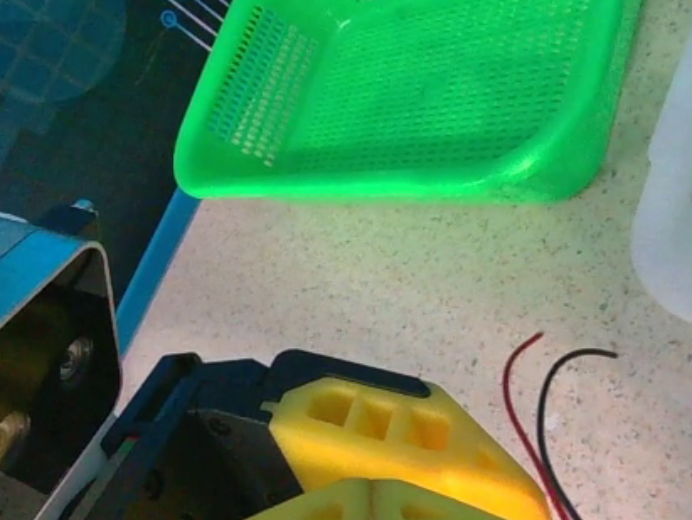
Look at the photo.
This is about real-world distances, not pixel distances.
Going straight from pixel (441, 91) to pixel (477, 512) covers 18.3 inches.
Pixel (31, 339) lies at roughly 4.1 inches from the camera.
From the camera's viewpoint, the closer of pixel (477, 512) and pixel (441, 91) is pixel (477, 512).
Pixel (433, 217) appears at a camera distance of 18.6 inches.
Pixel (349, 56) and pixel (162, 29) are 9.3 inches apart.
